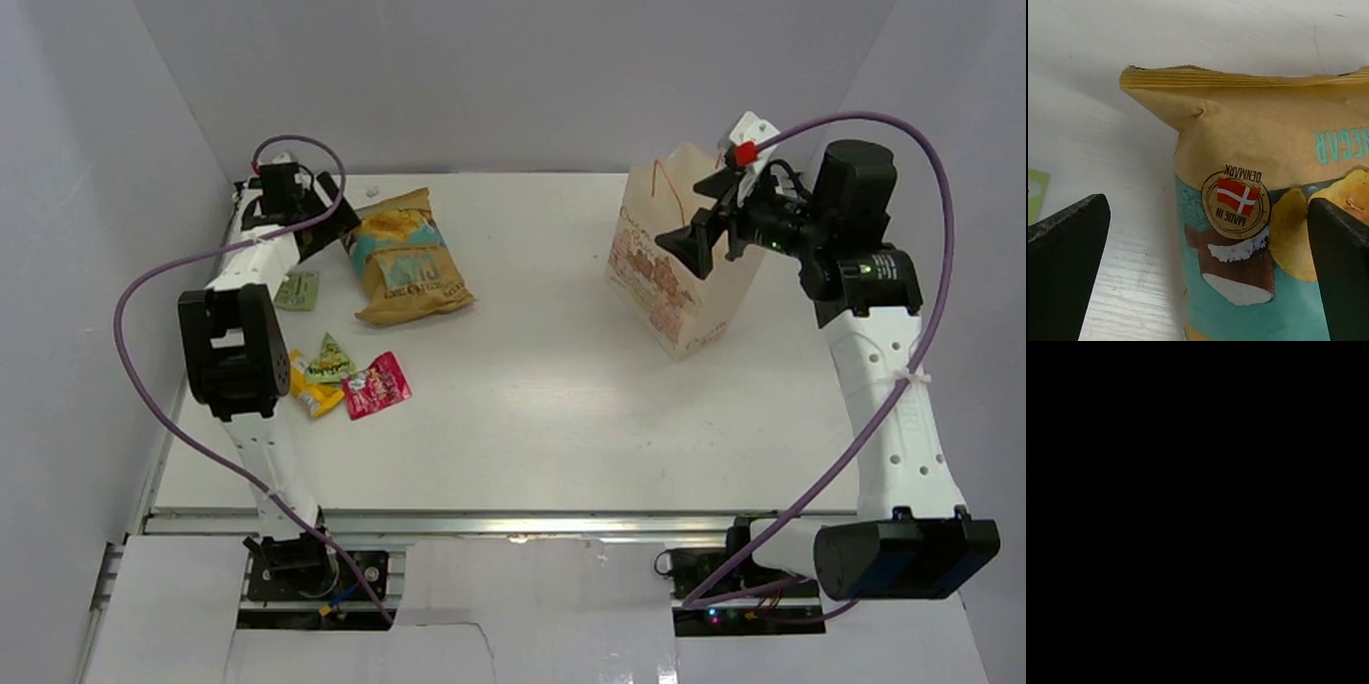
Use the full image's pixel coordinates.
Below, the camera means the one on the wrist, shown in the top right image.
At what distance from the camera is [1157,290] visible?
0.24m

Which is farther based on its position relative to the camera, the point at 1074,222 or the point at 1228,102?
the point at 1228,102

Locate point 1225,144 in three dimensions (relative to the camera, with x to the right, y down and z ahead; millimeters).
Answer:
(10, -10, 143)

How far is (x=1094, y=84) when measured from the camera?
0.695 ft

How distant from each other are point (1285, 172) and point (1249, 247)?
3.4 cm

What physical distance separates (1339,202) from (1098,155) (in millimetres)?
133

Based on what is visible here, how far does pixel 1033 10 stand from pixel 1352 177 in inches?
7.05

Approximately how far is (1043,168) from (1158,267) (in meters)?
0.09

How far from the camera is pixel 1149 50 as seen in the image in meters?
0.22

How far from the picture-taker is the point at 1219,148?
0.14m

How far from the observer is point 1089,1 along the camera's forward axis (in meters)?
0.21

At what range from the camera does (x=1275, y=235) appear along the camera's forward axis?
0.15 m

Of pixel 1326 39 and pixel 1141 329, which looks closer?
pixel 1141 329

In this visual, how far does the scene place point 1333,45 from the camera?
0.26 meters

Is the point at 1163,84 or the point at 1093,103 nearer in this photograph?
the point at 1163,84

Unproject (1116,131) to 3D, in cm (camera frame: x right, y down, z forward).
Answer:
(-4.7, -2.3, 21.9)

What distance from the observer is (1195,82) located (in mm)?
143

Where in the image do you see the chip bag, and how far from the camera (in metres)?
(1304, 207), 0.150 metres
